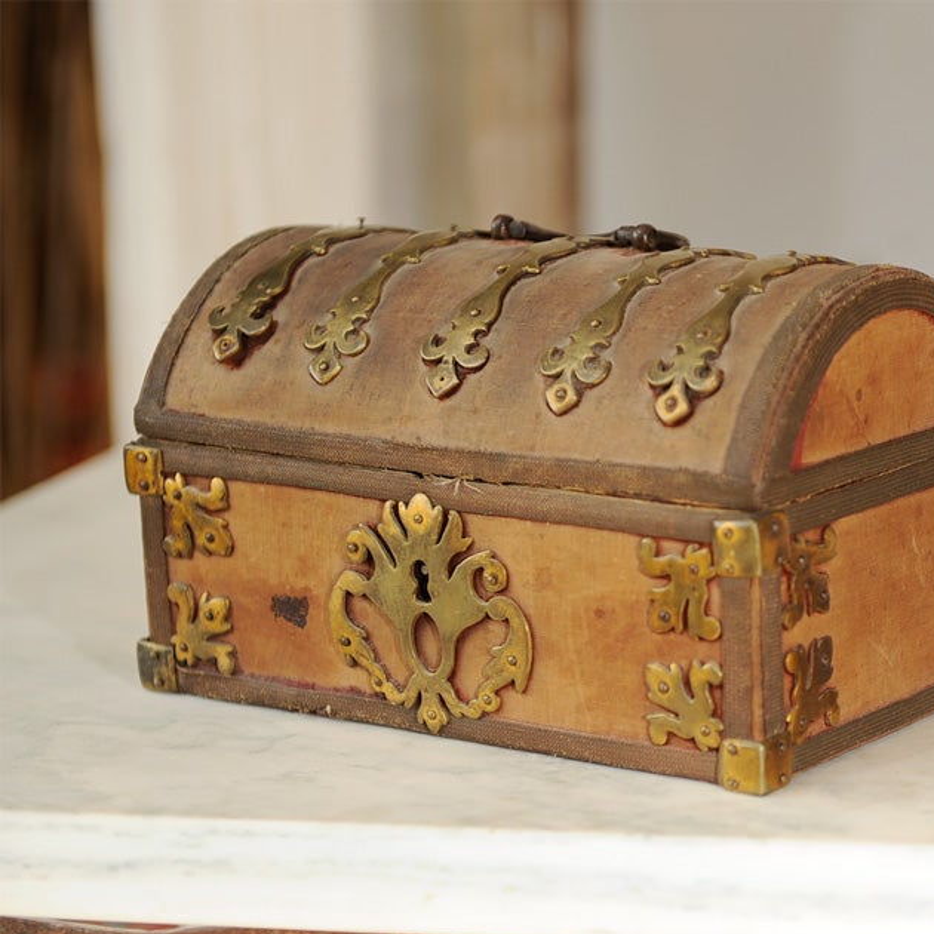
(1) How far is it from the surface at column 870, row 733 over to the surface at column 552, row 605 in cm? Format: JSON
Solution: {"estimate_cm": 11.0}
(2) Work out how far the decorative brass mount located at column 430, row 610 is from the brass corner bracket located at column 755, row 765. Measure in cm. Format: JSON
Solution: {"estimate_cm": 12.2}
(3) What's the range from the camera to the antique domed box in cm? Format: JSON
Solution: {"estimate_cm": 87.8}
(4) Could you work out the distance between the antique domed box located at column 577, row 491 and the surface at column 22, row 853 in cm? Format: JSON
Solution: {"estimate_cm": 19.9}
(5) Tell me the distance between the camera and the brass corner bracket located at column 755, row 765. Measure in cm. Format: JSON
Solution: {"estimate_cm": 86.4}
(6) what is distance of the decorative brass mount located at column 430, row 610 to the camera
Measure in cm. Format: JSON
Solution: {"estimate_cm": 91.8}
